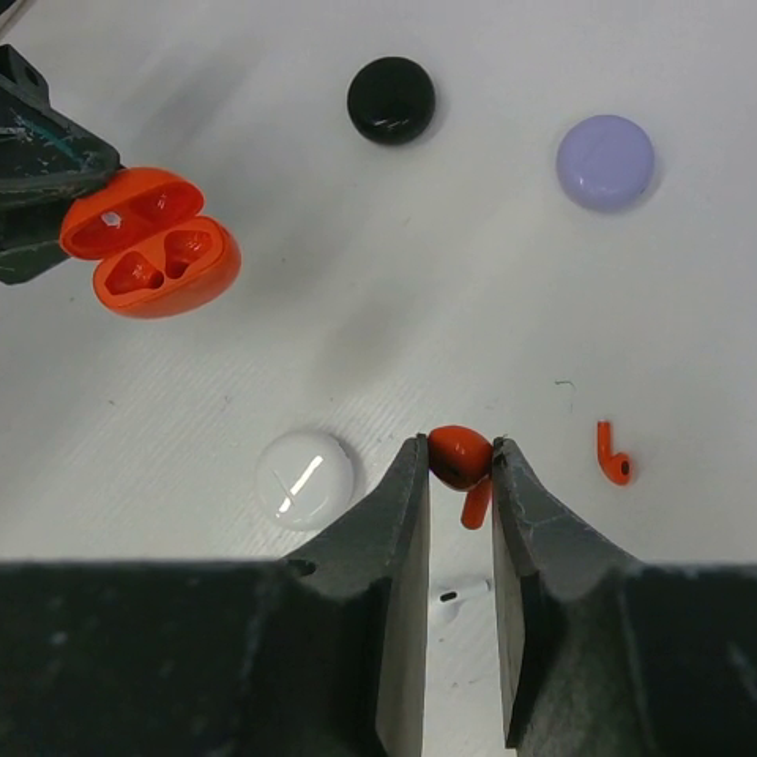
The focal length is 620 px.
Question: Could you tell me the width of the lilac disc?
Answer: Looks like 4.8 centimeters.

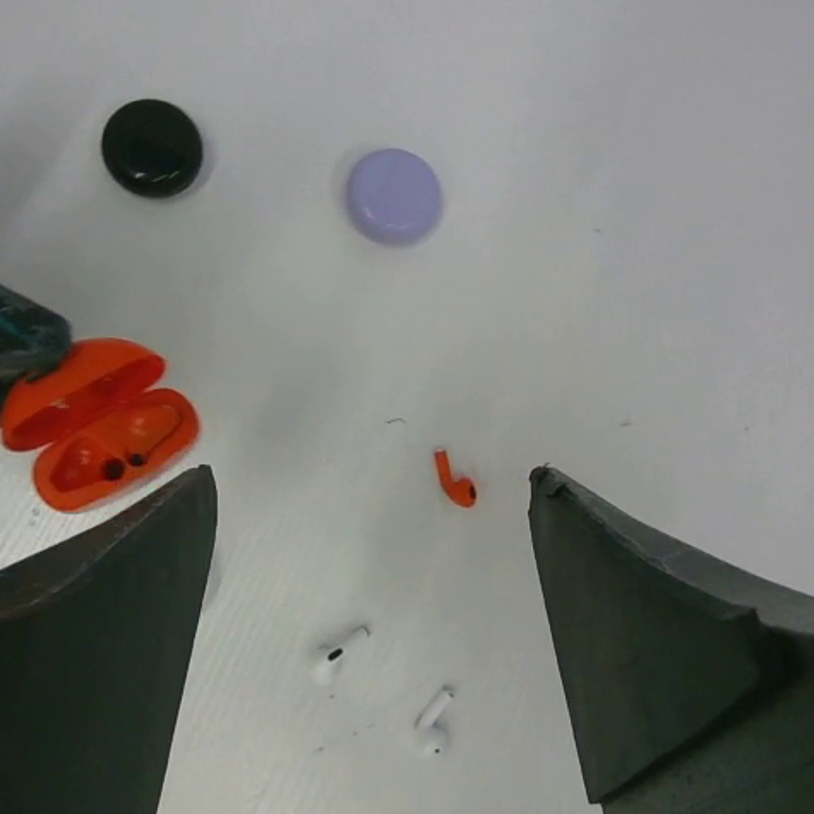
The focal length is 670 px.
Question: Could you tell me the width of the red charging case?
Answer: Looks like 4.0 centimeters.

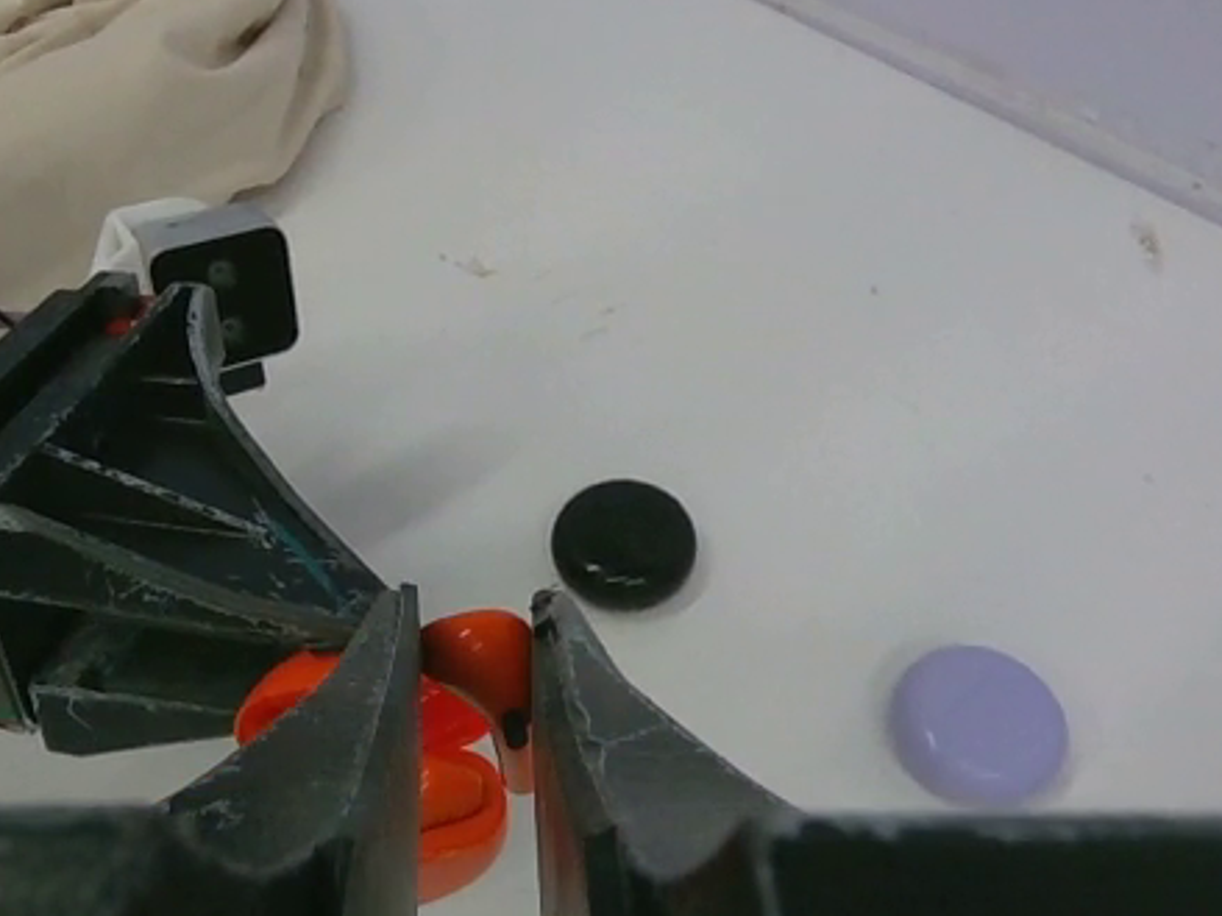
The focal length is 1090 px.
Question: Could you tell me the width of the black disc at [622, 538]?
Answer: Looks like 4.7 centimeters.

